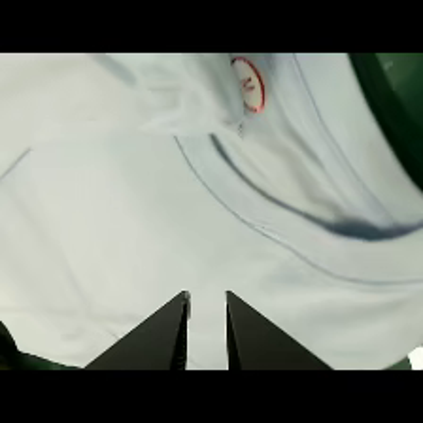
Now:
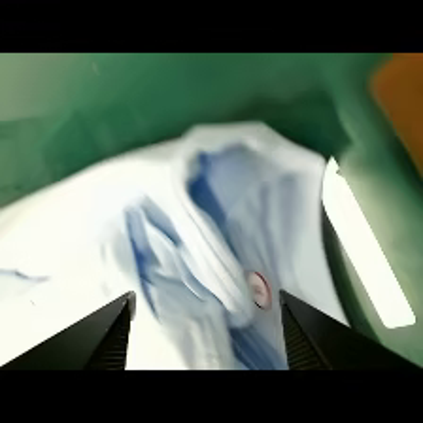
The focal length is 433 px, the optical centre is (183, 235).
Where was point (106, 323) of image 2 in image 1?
on the gripper
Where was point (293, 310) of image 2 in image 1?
on the gripper
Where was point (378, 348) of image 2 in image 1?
on the gripper
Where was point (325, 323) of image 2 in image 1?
on the gripper
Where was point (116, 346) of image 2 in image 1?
on the gripper
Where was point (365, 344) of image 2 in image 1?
on the gripper
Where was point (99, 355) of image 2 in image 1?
on the gripper
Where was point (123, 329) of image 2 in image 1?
on the gripper
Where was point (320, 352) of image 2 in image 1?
on the gripper
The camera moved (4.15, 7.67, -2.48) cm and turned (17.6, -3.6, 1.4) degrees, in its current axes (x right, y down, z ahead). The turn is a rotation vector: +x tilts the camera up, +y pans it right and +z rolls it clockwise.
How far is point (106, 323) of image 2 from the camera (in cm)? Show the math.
In image 1: it moves with the camera, so can't triangulate
Depth ≈ 13.6 cm
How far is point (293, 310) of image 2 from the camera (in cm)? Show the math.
In image 1: it moves with the camera, so can't triangulate
Depth ≈ 14.5 cm
